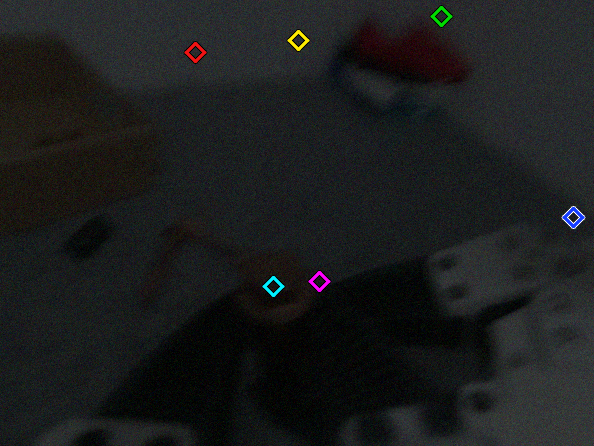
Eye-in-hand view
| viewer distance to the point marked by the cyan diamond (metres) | 0.105 |
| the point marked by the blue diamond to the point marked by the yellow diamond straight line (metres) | 0.459 |
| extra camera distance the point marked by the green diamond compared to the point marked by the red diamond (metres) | 0.138 |
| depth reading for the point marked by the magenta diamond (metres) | 0.359 |
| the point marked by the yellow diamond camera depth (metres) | 0.626 |
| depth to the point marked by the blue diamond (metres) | 0.566 |
